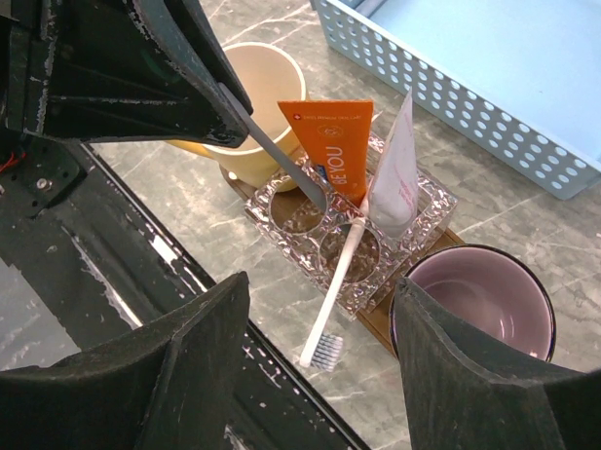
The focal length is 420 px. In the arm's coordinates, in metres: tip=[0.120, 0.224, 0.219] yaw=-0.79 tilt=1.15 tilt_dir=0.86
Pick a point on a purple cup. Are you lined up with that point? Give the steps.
Purple cup: pixel (480, 282)
Where the gripper would land if lowered vertically: (354, 310)
Error right in the image ≈ 0.078 m
Error up in the image ≈ 0.020 m
Image right, in the arm's axes = (cos(yaw), sin(yaw)) = (cos(-0.79), sin(-0.79)) = (0.704, -0.710)
Image up, in the arm's axes = (-sin(yaw), cos(yaw)) = (0.710, 0.704)
Move = error right · image right + error up · image up = 0.078 · (0.704, -0.710) + 0.020 · (0.710, 0.704) = (0.069, -0.041) m
New position = tip + move = (0.120, 0.224) + (0.069, -0.041) = (0.189, 0.183) m
Length of the move = √(0.069² + (-0.041)²) = 0.080 m
Lined up (within 0.02 m)? 0.080 ≥ 0.02, so no
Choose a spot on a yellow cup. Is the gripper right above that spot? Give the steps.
Yellow cup: pixel (265, 67)
Where the gripper would land if lowered vertically: (354, 310)
Error right in the image ≈ -0.059 m
Error up in the image ≈ 0.164 m
Image right, in the arm's axes = (cos(yaw), sin(yaw)) = (cos(-0.79), sin(-0.79)) = (0.704, -0.710)
Image up, in the arm's axes = (-sin(yaw), cos(yaw)) = (0.710, 0.704)
Move = error right · image right + error up · image up = -0.059 · (0.704, -0.710) + 0.164 · (0.710, 0.704) = (0.075, 0.157) m
New position = tip + move = (0.120, 0.224) + (0.075, 0.157) = (0.195, 0.381) m
Length of the move = √(0.075² + 0.157²) = 0.174 m
Lined up (within 0.02 m)? 0.174 ≥ 0.02, so no
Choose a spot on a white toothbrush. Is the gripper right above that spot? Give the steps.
White toothbrush: pixel (322, 346)
Where the gripper would land if lowered vertically: (354, 310)
Error right in the image ≈ -0.012 m
Error up in the image ≈ -0.021 m
Image right, in the arm's axes = (cos(yaw), sin(yaw)) = (cos(-0.79), sin(-0.79)) = (0.704, -0.710)
Image up, in the arm's axes = (-sin(yaw), cos(yaw)) = (0.710, 0.704)
Move = error right · image right + error up · image up = -0.012 · (0.704, -0.710) + (-0.021) · (0.710, 0.704) = (-0.023, -0.006) m
New position = tip + move = (0.120, 0.224) + (-0.023, -0.006) = (0.097, 0.218) m
Length of the move = √((-0.023)² + (-0.006)²) = 0.024 m
Lined up (within 0.02 m)? 0.024 ≥ 0.02, so no
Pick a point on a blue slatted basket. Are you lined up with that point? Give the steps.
Blue slatted basket: pixel (549, 77)
Where the gripper would land if lowered vertically: (354, 310)
Error right in the image ≈ 0.166 m
Error up in the image ≈ 0.214 m
Image right, in the arm's axes = (cos(yaw), sin(yaw)) = (cos(-0.79), sin(-0.79)) = (0.704, -0.710)
Image up, in the arm's axes = (-sin(yaw), cos(yaw)) = (0.710, 0.704)
Move = error right · image right + error up · image up = 0.166 · (0.704, -0.710) + 0.214 · (0.710, 0.704) = (0.269, 0.033) m
New position = tip + move = (0.120, 0.224) + (0.269, 0.033) = (0.389, 0.257) m
Length of the move = √(0.269² + 0.033²) = 0.271 m
Lined up (within 0.02 m)? 0.271 ≥ 0.02, so no
